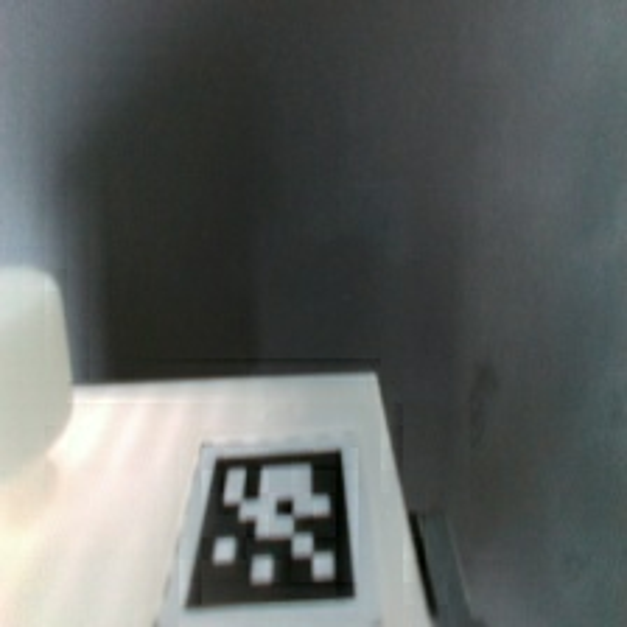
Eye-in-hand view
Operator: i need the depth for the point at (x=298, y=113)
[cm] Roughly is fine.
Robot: 11
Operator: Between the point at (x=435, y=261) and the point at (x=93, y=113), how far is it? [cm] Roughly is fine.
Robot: 9
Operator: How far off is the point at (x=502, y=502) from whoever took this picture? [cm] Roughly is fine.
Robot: 13
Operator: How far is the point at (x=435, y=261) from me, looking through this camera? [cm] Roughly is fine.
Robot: 12
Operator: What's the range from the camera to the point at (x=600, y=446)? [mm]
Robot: 129
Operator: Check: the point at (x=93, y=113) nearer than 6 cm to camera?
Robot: No
